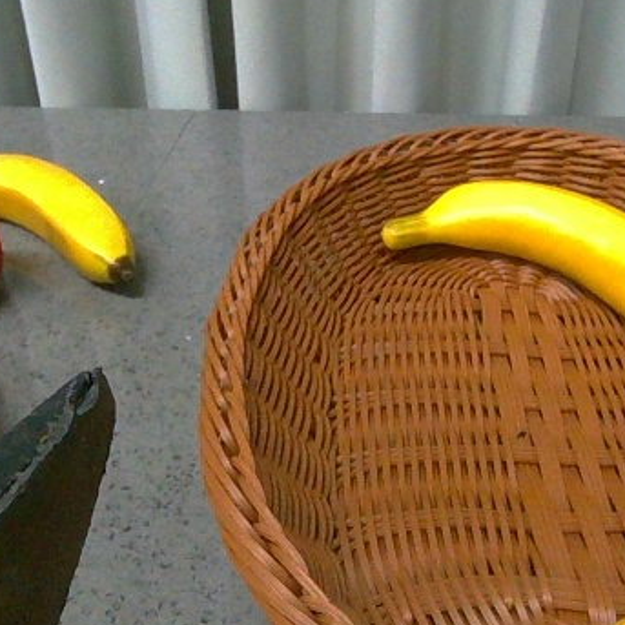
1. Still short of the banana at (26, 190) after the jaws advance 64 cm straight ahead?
nope
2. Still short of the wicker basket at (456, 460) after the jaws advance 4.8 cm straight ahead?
yep
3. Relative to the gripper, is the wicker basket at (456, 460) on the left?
nope
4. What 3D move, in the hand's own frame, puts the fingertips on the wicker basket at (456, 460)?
right 4.2 cm, down 14.8 cm, forward 11.9 cm
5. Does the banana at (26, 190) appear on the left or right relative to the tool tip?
left
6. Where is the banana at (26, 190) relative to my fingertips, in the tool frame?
left 18.4 cm, down 12.6 cm, forward 29.9 cm
